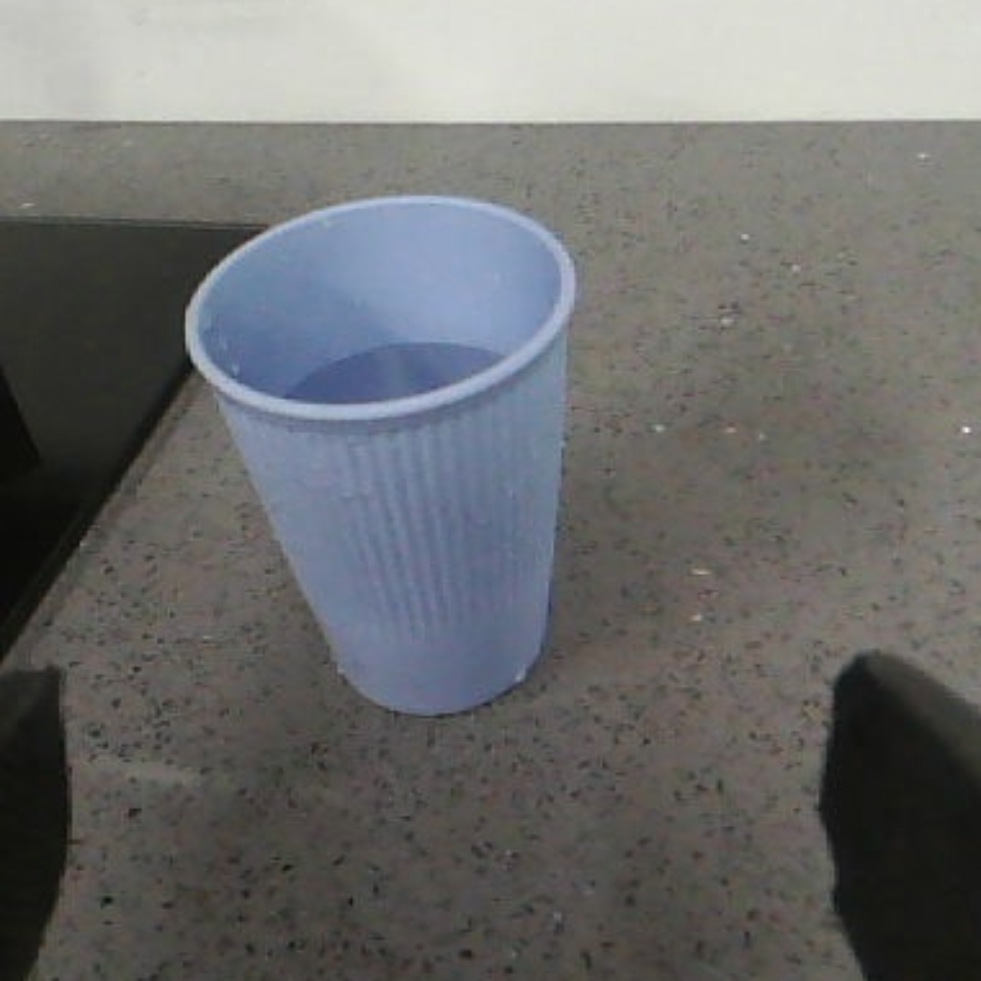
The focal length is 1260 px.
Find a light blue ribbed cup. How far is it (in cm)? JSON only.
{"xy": [379, 346], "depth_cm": 30.8}
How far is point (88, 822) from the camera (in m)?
0.298
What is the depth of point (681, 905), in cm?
26.5
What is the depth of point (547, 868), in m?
0.275
